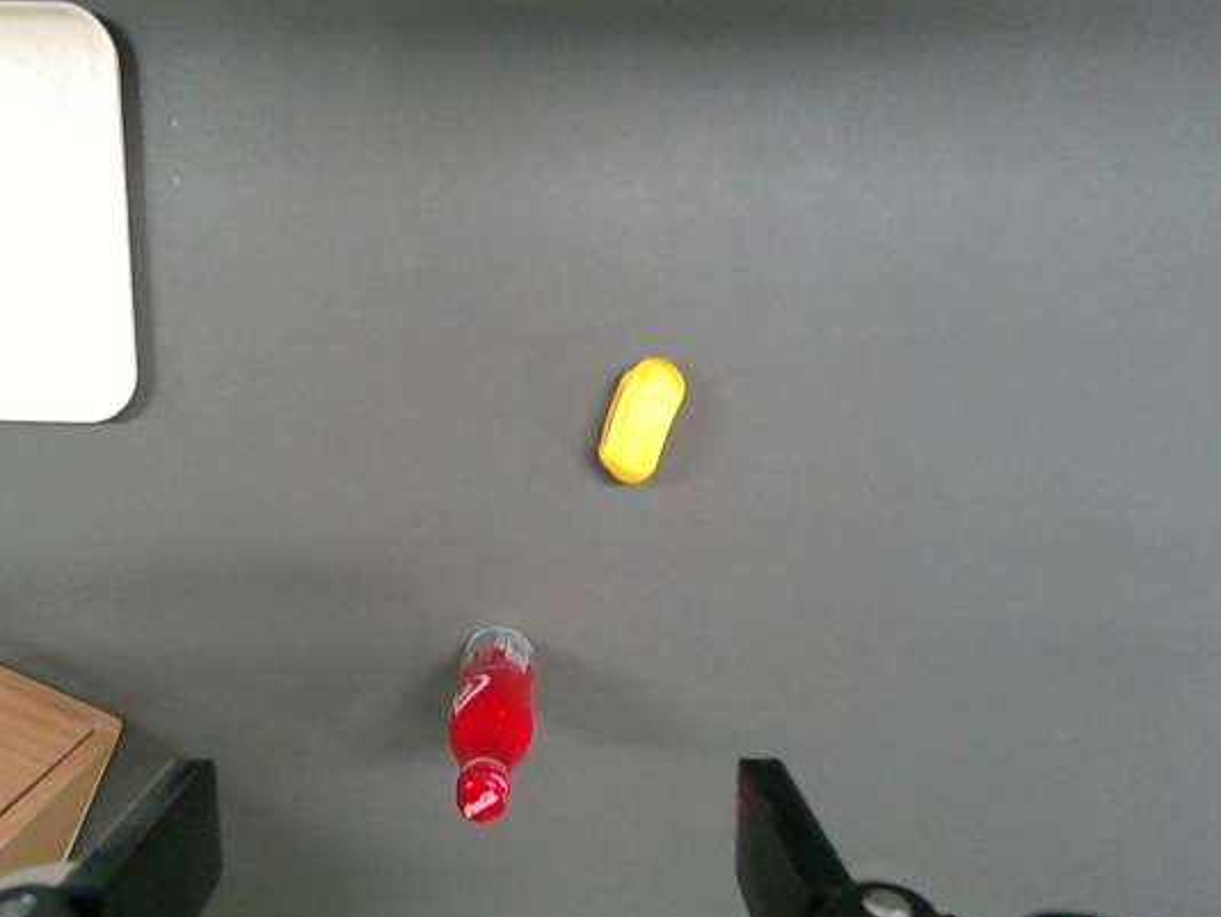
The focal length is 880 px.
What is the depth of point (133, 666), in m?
0.645
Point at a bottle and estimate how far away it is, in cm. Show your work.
Pixel: (490, 730)
Endpoints: (449, 726), (533, 726)
Size in pixels = 533 - 449 = 84 px
True size ≈ 5.2 cm
Distance = focal length * true size / size in pixels = 880 * 5.2 / 84 = 54.5 cm
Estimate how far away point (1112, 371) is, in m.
0.611
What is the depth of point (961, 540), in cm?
63.3
